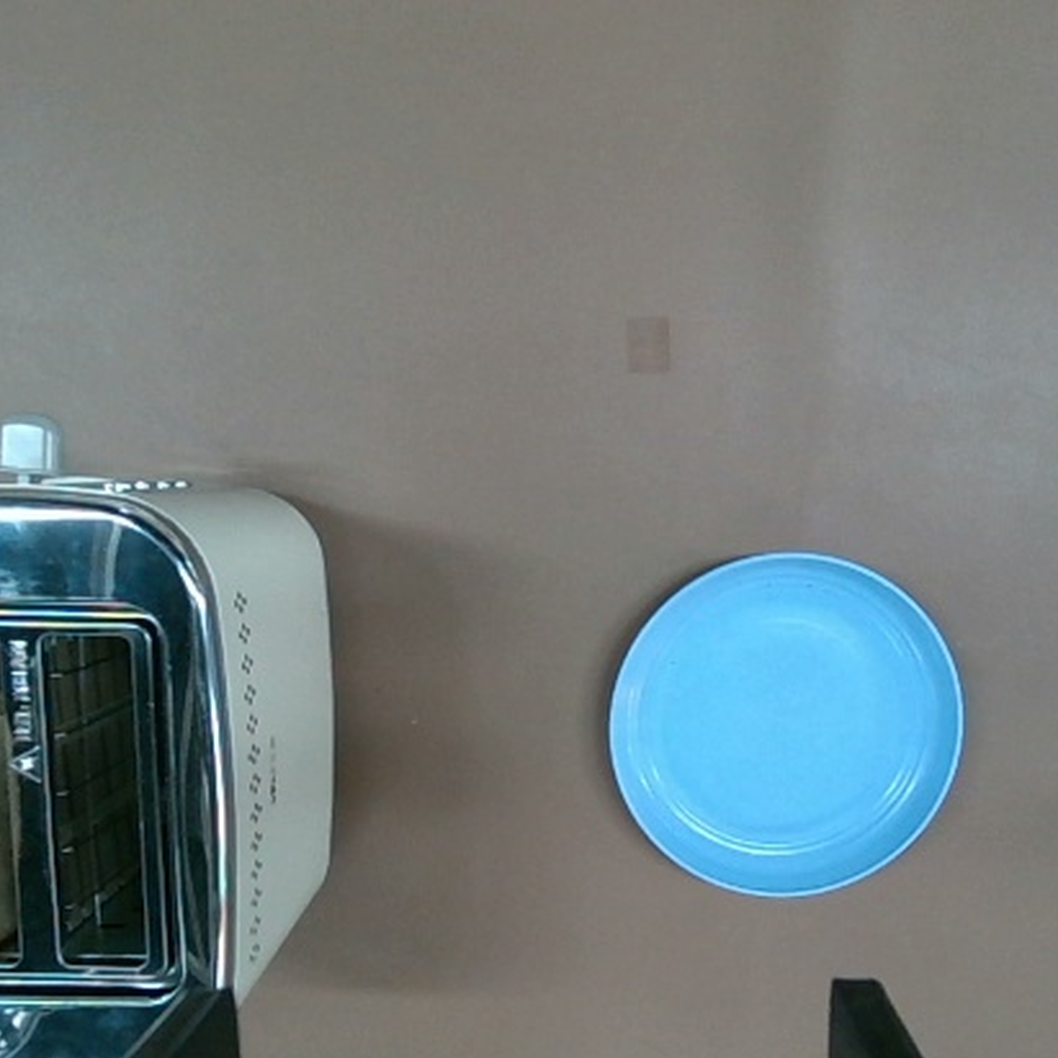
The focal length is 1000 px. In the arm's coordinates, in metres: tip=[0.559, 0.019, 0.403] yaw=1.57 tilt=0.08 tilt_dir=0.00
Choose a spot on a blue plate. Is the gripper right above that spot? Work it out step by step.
Blue plate: pixel (788, 696)
Where the gripper would land: (588, 616)
Error right in the image ≈ 0.114 m
Error up in the image ≈ -0.047 m
Image right, in the arm's axes = (cos(yaw), sin(yaw)) = (cos(1.57), sin(1.57)) = (0.001, 1.000)
Image up, in the arm's axes = (-sin(yaw), cos(yaw)) = (-1.000, 0.001)
Move = error right * image right + error up * image up = 0.114 * (0.001, 1.000) + (-0.047) * (-1.000, 0.001) = (0.047, 0.114) m
Goal = tip + move = (0.559, 0.019) + (0.047, 0.114) = (0.606, 0.133) m
Distance to move = sqrt(0.047^2 + 0.114^2) = 0.123 m
Lined up (within 0.02 m)? 0.123 >= 0.02, so no
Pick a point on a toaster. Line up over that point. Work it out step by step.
Toaster: pixel (142, 619)
Where the gripper would land: (588, 616)
Error right in the image ≈ -0.168 m
Error up in the image ≈ 0.031 m
Image right, in the arm's axes = (cos(yaw), sin(yaw)) = (cos(1.57), sin(1.57)) = (0.001, 1.000)
Image up, in the arm's axes = (-sin(yaw), cos(yaw)) = (-1.000, 0.001)
Move = error right * image right + error up * image up = -0.168 * (0.001, 1.000) + 0.031 * (-1.000, 0.001) = (-0.031, -0.168) m
Goal = tip + move = (0.559, 0.019) + (-0.031, -0.168) = (0.528, -0.149) m
Distance to move = sqrt((-0.031)^2 + (-0.168)^2) = 0.171 m
Lined up before moving (within 0.02 m)? 0.171 >= 0.02, so no
